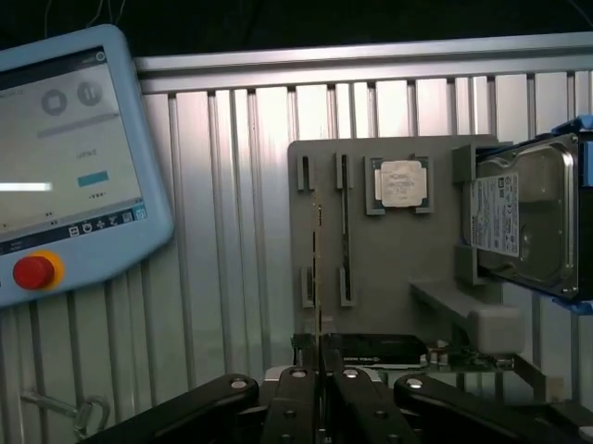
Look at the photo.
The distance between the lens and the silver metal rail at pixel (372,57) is 0.359 m.
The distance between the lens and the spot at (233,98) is 0.365 m.
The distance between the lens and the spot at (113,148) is 0.333 m.
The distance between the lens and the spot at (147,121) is 0.346 m.
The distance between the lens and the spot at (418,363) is 0.291 m.
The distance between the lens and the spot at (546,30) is 1.151 m.
